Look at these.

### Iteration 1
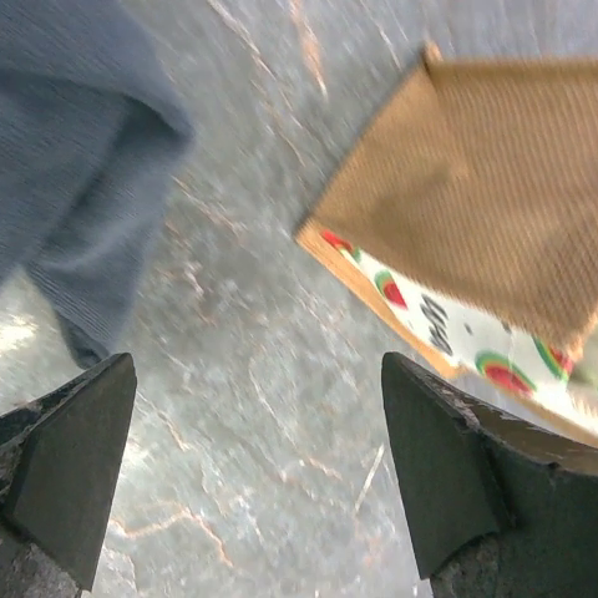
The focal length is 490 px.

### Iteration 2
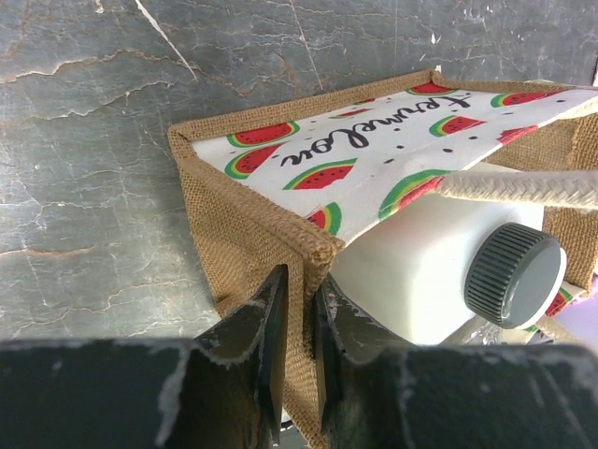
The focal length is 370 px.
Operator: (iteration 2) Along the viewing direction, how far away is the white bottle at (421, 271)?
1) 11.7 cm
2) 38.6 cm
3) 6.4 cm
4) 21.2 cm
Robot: 1) 11.7 cm
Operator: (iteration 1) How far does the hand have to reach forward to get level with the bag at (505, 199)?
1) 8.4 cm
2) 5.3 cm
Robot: 1) 8.4 cm
